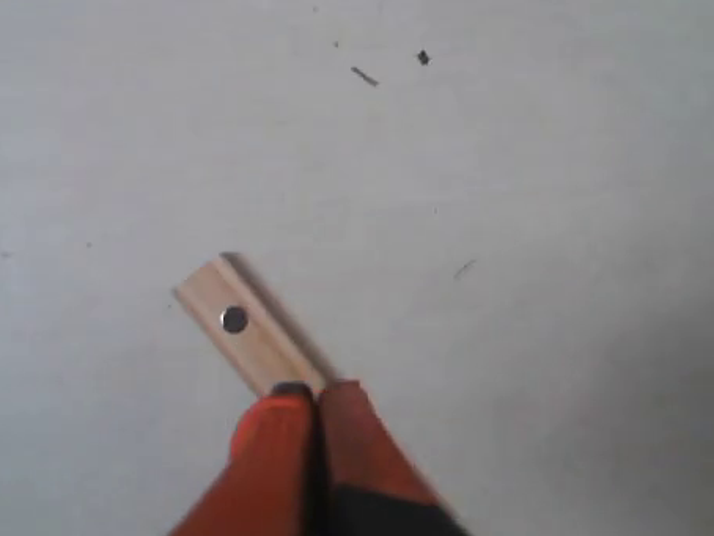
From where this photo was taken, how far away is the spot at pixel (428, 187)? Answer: 22.5 centimeters
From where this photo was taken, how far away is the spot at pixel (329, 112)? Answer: 22.2 centimeters
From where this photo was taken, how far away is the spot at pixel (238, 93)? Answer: 21.9 centimeters
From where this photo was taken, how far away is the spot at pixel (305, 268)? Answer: 22.3 centimeters
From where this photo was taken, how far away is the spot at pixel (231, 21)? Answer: 21.8 centimeters
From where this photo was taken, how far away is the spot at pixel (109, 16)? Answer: 21.5 centimeters
